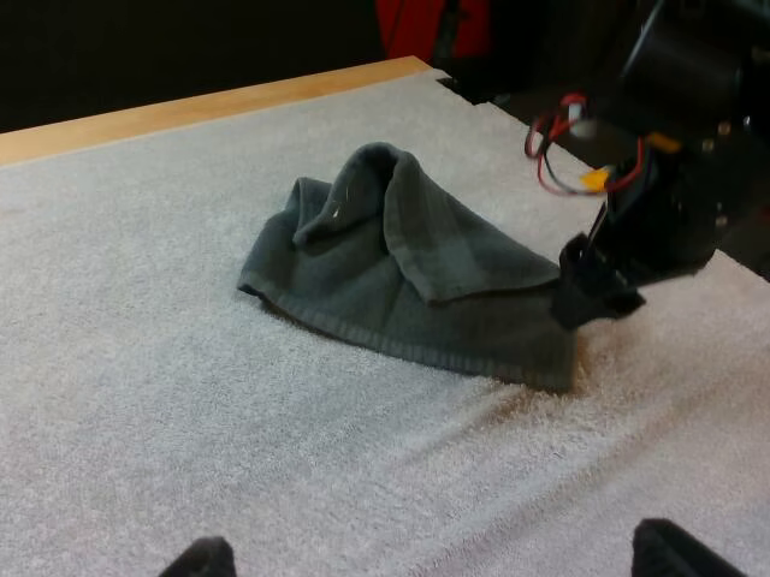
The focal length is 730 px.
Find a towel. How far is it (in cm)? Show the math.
Pixel: (373, 257)
Endpoints: (287, 203), (573, 346)
Size in pixels = √((573 − 287)² + (346 − 203)²) = 320 px
Real size ≈ 27.7 cm
Depth = focal length × real size / size in pixels = 730 × 27.7 / 320 = 63.2 cm
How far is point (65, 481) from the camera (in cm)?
45.3
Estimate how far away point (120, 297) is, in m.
0.567
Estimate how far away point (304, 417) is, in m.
0.507
